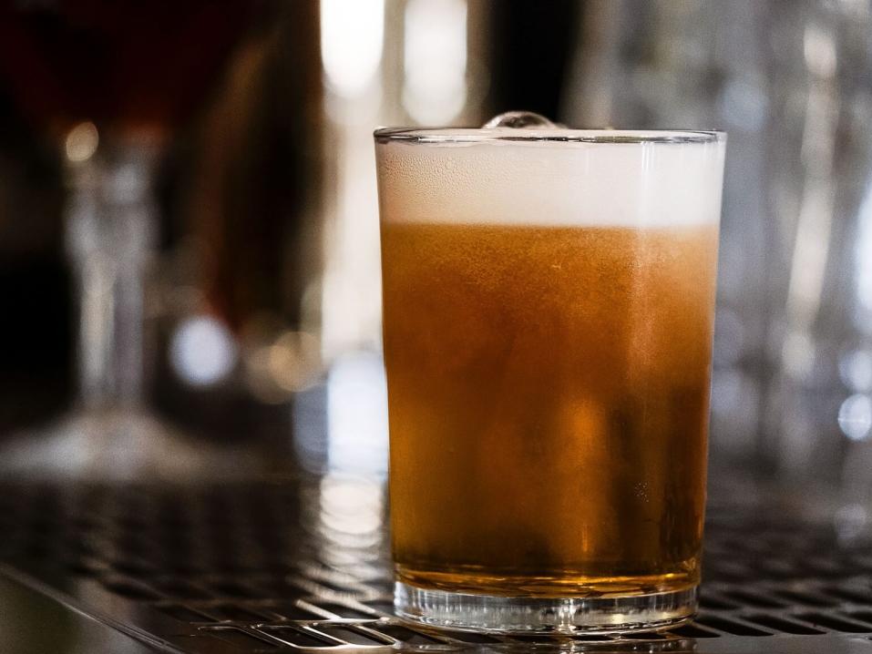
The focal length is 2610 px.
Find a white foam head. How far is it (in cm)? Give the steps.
Location: (550, 177)
Edge pixels: (380, 177), (720, 177)
Span in pixels = 720 - 380 = 340 px
Physical span ≈ 6.6 cm
Distance from the camera = focal length × physical span / span in pixels = 2610 × 6.6 / 340 = 50.7 cm
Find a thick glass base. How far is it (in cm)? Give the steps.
Location: (543, 610)
Edge pixels: (396, 608), (692, 613)
Span in pixels = √((692 - 396)² + (613 - 608)²) = 296 px
Physical span ≈ 5.7 cm
Distance from the camera = focal length × physical span / span in pixels = 2610 × 5.7 / 296 = 50.3 cm
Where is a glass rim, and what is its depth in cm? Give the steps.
Location: (543, 134)
Edge pixels: (374, 134), (723, 137)
Span in pixels = √((723 - 374)² + (137 - 134)²) = 349 px
Physical span ≈ 6.7 cm
Distance from the camera = focal length × physical span / span in pixels = 2610 × 6.7 / 349 = 50.1 cm
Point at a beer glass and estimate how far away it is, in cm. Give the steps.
Location: (547, 373)
Edge pixels: (547, 125), (547, 631)
Span in pixels = 631 - 125 = 506 px
Physical span ≈ 9.8 cm
Distance from the camera = focal length × physical span / span in pixels = 2610 × 9.8 / 506 = 50.5 cm
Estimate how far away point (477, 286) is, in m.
0.510
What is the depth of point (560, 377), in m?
0.505
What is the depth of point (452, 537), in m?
0.508
